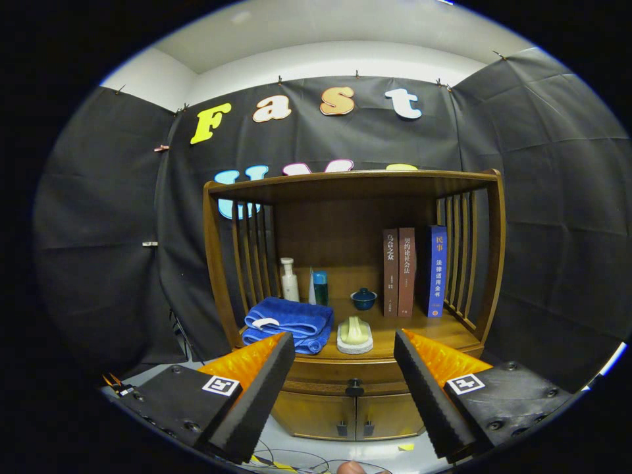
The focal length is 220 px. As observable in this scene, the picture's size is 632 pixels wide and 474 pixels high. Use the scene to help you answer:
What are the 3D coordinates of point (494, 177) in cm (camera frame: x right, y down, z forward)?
(30.4, -12.7, 26.6)

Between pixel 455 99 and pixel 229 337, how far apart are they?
1.721 metres

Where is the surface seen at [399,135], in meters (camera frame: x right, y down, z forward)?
(0.416, -0.627, 0.962)

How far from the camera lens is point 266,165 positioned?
1.052 m

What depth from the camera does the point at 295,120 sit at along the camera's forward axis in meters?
1.031

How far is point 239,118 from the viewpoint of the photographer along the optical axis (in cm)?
106.5

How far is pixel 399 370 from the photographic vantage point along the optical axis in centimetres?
32.2

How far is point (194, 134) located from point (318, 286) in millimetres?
1340

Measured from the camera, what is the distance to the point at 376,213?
2.141 ft

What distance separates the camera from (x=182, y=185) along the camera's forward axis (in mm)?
1099

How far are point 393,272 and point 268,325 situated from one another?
324 millimetres

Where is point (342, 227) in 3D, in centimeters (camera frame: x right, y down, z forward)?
(8.3, -3.5, 67.7)

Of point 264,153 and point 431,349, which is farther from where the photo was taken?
point 264,153

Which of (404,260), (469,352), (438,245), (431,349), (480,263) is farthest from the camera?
(480,263)

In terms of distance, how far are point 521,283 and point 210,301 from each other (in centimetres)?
166.9

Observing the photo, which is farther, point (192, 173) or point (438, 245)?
point (192, 173)

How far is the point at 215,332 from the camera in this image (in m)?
1.209

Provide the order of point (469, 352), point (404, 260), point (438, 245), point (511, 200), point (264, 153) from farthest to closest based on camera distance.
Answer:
point (264, 153) → point (511, 200) → point (404, 260) → point (438, 245) → point (469, 352)

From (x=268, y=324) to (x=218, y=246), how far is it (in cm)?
20.9

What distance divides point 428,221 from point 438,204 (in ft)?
0.237

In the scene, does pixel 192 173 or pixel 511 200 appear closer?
pixel 511 200

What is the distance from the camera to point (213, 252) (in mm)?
384

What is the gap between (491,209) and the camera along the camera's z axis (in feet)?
0.964
